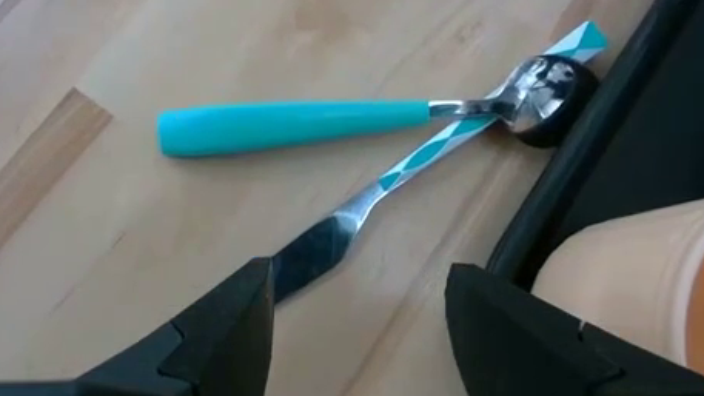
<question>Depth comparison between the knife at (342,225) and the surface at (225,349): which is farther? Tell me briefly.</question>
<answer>The knife at (342,225).</answer>
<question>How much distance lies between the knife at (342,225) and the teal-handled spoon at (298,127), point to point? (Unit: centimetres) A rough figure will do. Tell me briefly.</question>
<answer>Looks like 4cm.</answer>
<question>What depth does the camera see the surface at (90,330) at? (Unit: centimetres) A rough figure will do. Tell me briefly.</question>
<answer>19cm, roughly.</answer>
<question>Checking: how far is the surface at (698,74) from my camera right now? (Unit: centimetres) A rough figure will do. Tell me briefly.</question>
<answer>Approximately 24cm.</answer>
